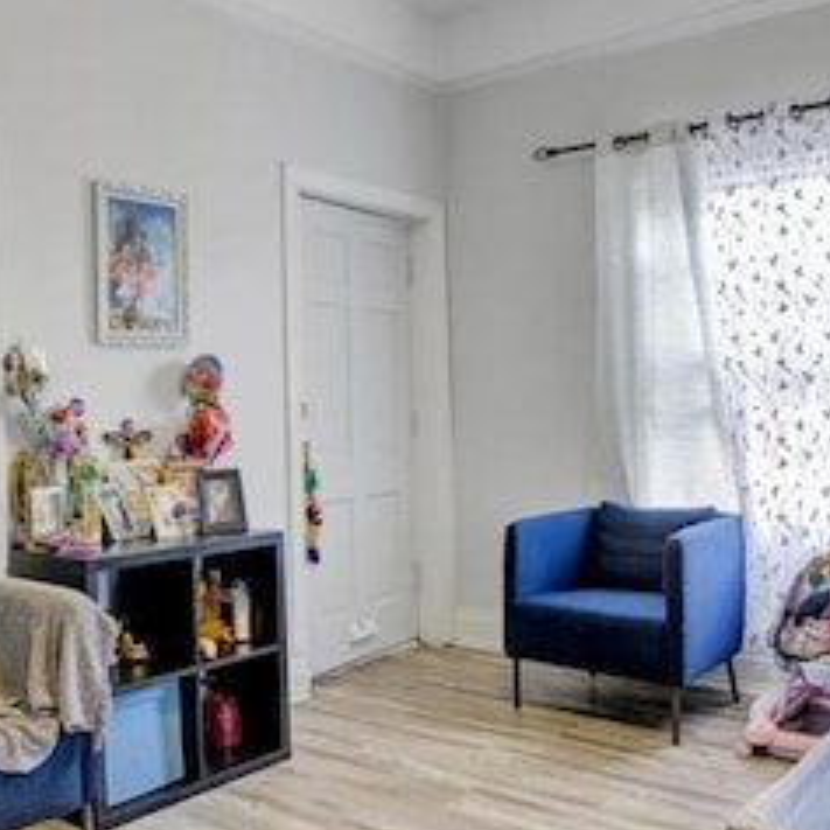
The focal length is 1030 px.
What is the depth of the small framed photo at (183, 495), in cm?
340.7
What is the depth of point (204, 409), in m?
3.577
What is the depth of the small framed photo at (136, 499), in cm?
331.4
